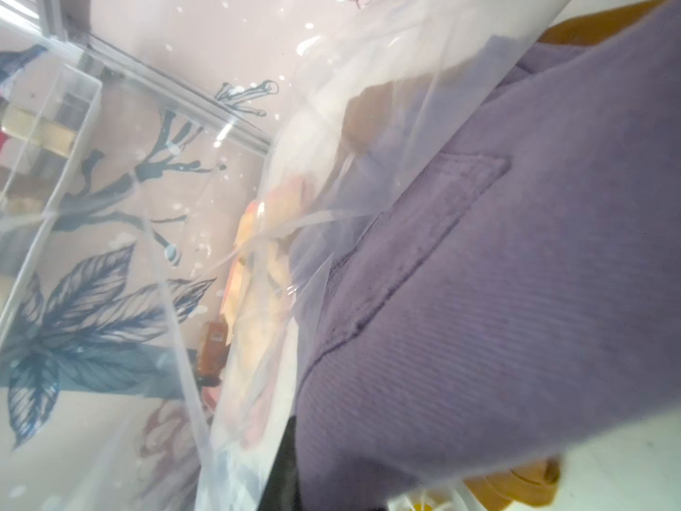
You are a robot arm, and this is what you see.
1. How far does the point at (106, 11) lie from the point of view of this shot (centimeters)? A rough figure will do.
Depth: 49 centimeters.
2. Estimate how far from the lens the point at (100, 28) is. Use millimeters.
Maybe 519 millimeters.
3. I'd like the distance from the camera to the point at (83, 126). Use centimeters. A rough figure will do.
About 44 centimeters from the camera.
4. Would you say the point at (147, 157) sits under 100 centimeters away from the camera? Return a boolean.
true
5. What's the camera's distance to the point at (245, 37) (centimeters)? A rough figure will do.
About 52 centimeters from the camera.
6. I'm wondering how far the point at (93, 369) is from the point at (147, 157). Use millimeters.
Roughly 377 millimeters in a straight line.
